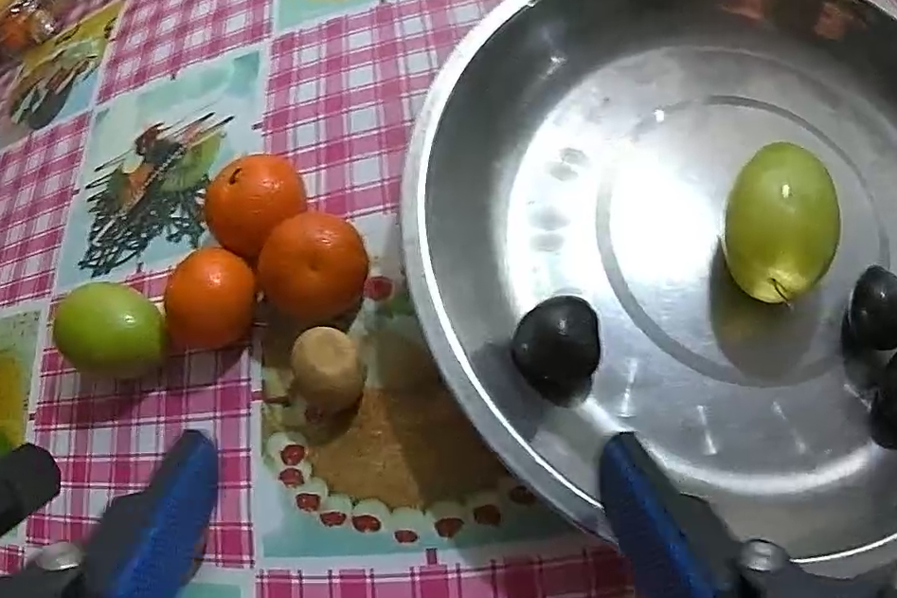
A tight bounding box around the small dark fruit at (556, 341) must grow to also include the yellow-green fruit at (782, 226). Which side edge has to be pushed outward, the left or right one?
=> right
Sliding a ruler held flat across the picture from its top edge downward, which of the yellow-green fruit at (782, 226) or the small dark fruit at (556, 341) does the ruler reach first?
=> the yellow-green fruit
Asked which side of the yellow-green fruit at (782, 226) the small dark fruit at (556, 341) is on, which answer would be the truth, left or right?
=> left
